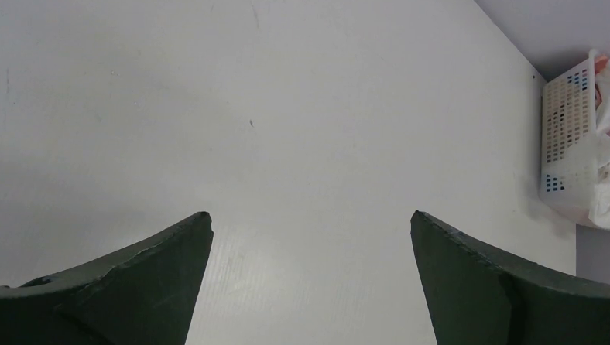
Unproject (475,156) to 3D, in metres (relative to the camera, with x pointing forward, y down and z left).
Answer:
(0.539, -0.025, -0.275)

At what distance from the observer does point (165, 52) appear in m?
0.303

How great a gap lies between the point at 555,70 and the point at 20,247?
3.003 feet

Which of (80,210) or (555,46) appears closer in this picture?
(80,210)

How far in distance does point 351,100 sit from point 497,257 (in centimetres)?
34.1

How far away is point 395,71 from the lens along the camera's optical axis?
46.6 centimetres

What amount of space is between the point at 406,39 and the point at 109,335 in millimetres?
509

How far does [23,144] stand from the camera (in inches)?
9.49

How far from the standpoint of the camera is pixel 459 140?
1.713ft

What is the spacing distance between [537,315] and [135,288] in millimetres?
92

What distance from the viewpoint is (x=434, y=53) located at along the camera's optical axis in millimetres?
521

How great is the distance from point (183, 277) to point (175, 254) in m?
0.012

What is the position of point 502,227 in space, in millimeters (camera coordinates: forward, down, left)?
(554, 92, -330)

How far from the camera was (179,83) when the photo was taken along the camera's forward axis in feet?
1.003

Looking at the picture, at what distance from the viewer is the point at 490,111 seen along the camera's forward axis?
584 millimetres

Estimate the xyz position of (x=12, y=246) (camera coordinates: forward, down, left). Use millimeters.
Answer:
(230, 49, 195)

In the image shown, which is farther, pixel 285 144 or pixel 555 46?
pixel 555 46

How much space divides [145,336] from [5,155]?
0.221 metres

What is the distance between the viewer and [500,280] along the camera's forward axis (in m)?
0.078

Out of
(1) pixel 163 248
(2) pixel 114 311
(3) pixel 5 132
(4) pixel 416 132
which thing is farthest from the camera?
(4) pixel 416 132

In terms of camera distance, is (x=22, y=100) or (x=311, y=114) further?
(x=311, y=114)

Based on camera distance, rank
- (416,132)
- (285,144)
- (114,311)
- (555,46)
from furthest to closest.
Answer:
(555,46)
(416,132)
(285,144)
(114,311)

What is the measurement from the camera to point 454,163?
1.660 feet
